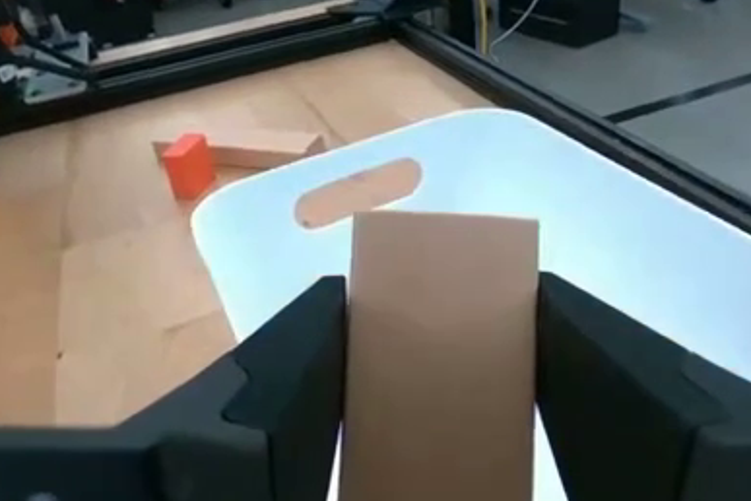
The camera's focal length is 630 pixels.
Query: how much distance between gripper fingers and the white tray near (678, 257)
A. 7 cm
B. 20 cm
C. 35 cm
D. 12 cm
Result: D.
Query: Figure out whether the red-orange block near (187, 166) lies left or right of the hand.
A. left
B. right
Result: A.
Query: In the direction the gripper is pointing, how far off is the red-orange block near (187, 166)?
A. 26 cm
B. 38 cm
C. 18 cm
Result: A.
Query: Distance of the tan wooden block near (439, 364) from the lens?
A. 6 cm
B. 9 cm
C. 4 cm
Result: B.
